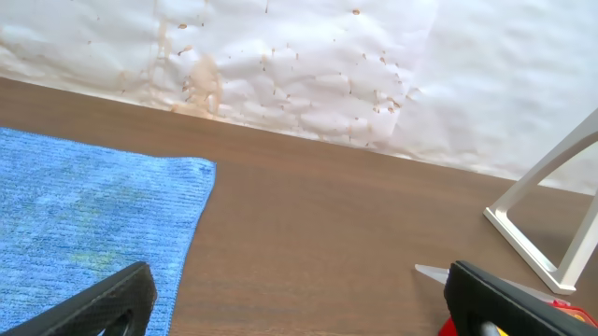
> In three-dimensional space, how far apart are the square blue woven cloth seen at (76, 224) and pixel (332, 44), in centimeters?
Estimated: 48.7 cm.
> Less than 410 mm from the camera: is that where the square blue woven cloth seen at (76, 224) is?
Yes
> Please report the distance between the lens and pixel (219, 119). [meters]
About 0.621 m from the camera.
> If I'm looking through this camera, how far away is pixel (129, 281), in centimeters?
Close to 8.8 cm.
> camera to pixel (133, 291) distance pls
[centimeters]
9.0 cm from the camera.
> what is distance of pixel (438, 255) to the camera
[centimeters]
That's 40.4 cm.
